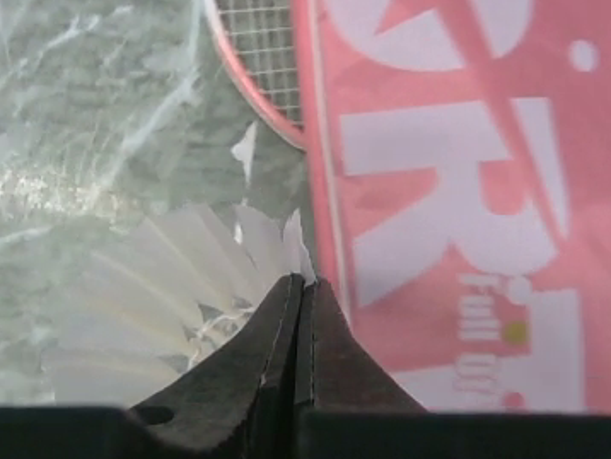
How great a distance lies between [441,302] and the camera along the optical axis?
0.30 metres

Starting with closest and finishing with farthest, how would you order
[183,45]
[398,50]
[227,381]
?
[227,381], [398,50], [183,45]

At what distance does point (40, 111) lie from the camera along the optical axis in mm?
301

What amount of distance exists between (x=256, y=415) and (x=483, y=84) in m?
0.25

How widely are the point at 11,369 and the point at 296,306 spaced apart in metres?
0.22

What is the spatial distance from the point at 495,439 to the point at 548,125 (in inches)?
11.74

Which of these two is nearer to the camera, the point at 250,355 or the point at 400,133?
the point at 250,355

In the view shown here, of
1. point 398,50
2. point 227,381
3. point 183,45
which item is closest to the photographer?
point 227,381

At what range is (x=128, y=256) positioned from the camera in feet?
0.99

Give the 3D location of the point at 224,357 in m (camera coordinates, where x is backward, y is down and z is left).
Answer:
(-0.098, 0.018, 0.012)

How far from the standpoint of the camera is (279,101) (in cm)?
31.5

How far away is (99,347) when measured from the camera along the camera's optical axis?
299 mm

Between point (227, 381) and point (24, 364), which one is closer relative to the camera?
point (227, 381)

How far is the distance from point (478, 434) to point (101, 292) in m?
0.29

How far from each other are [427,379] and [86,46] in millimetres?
216

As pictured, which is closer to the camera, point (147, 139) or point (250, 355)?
point (250, 355)

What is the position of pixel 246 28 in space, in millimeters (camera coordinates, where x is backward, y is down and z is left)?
(-315, -95, 28)

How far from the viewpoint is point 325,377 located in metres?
0.09

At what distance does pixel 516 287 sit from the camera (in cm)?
30.1

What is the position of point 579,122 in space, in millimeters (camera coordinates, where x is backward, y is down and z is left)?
(-311, -51, -130)

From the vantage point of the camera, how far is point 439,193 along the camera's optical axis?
298 mm

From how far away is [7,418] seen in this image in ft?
0.11

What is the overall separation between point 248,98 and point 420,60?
0.08 metres
